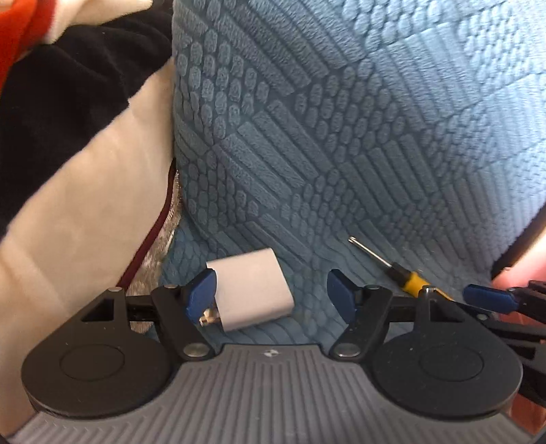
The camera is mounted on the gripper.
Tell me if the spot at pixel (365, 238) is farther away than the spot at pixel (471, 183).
Yep
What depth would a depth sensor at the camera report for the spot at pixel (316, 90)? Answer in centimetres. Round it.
Approximately 13 centimeters
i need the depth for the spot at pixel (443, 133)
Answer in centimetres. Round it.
Approximately 14 centimeters
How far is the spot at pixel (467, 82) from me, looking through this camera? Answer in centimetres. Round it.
Approximately 11 centimeters
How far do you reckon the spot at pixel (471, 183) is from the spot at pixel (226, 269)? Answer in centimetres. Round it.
Approximately 20 centimeters
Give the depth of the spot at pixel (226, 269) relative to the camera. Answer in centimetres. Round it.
Approximately 17 centimeters
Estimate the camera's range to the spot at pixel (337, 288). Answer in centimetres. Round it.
Approximately 12 centimeters
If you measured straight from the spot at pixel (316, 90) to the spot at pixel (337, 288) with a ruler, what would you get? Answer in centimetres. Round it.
Approximately 11 centimeters
